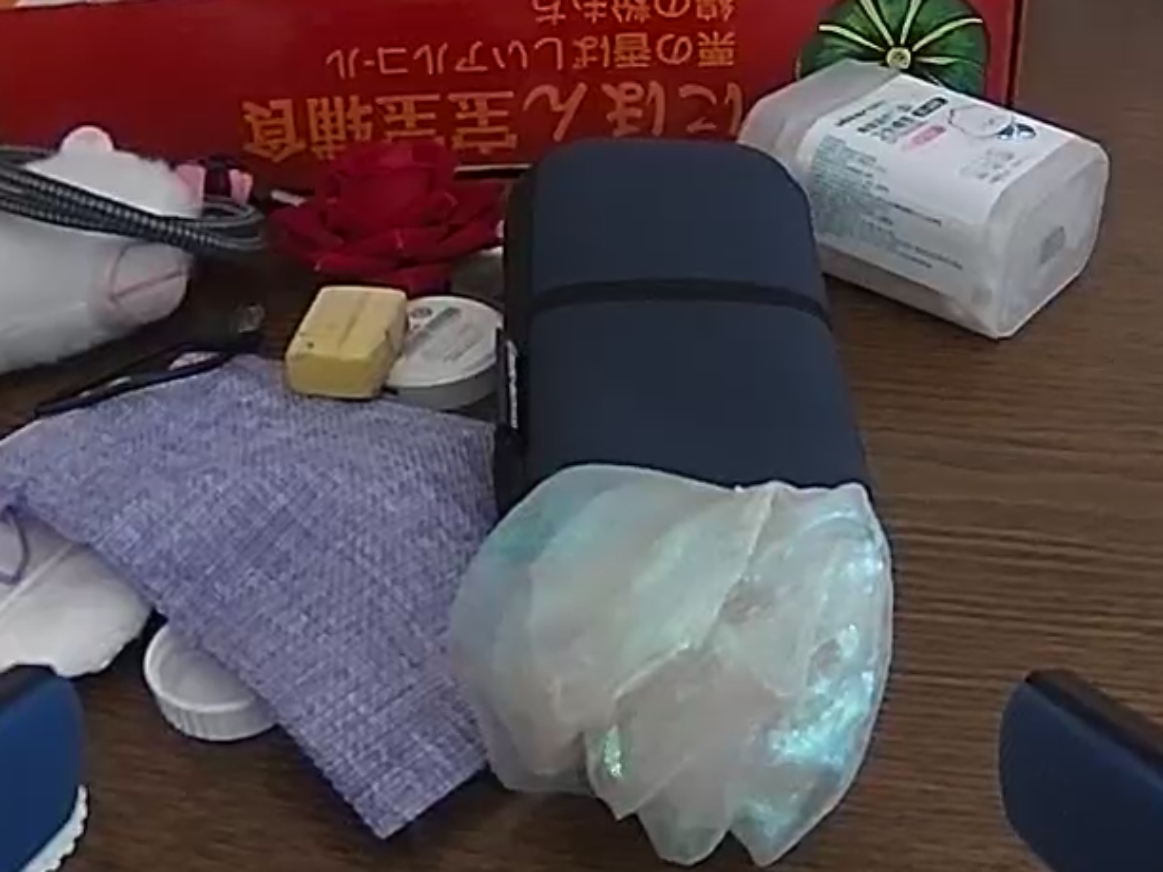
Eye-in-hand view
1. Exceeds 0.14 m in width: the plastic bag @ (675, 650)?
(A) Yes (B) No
B
